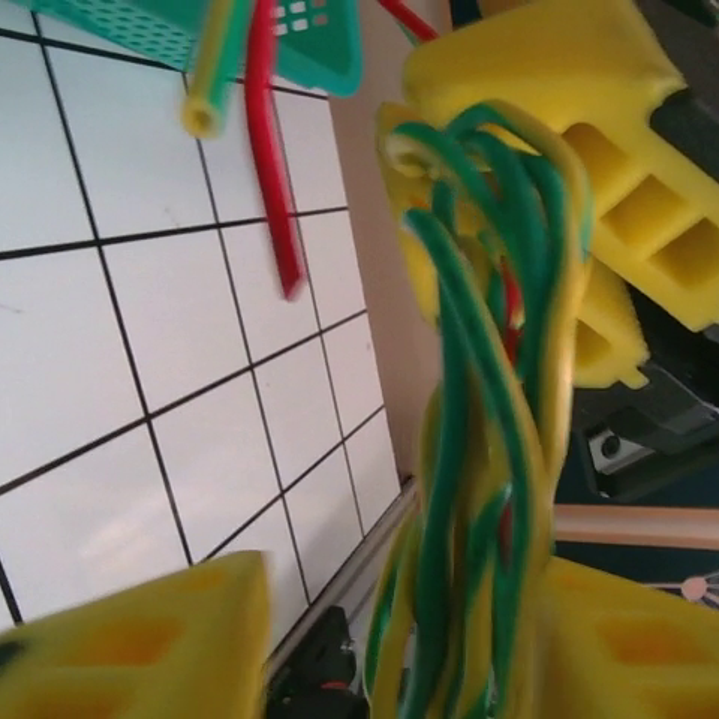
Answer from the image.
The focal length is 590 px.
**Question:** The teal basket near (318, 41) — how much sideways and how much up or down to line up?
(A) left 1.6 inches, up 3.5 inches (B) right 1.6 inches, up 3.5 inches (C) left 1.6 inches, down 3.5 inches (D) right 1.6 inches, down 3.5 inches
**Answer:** (A)

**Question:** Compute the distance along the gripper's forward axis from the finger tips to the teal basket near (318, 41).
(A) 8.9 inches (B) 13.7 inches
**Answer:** (B)

